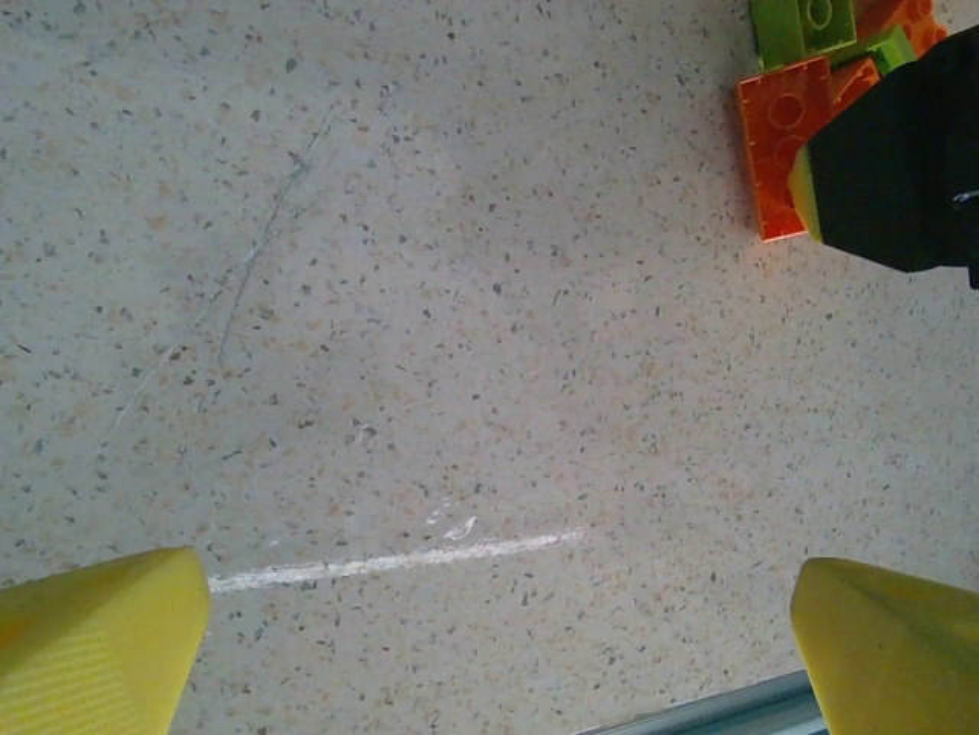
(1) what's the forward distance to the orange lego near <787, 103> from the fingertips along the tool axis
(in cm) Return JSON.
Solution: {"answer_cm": 18.5}
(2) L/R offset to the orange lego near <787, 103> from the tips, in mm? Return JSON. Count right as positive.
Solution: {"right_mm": 111}
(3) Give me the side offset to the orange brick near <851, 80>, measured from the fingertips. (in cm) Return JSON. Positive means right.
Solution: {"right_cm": 14.3}
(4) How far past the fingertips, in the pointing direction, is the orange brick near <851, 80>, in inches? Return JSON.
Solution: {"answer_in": 8.0}
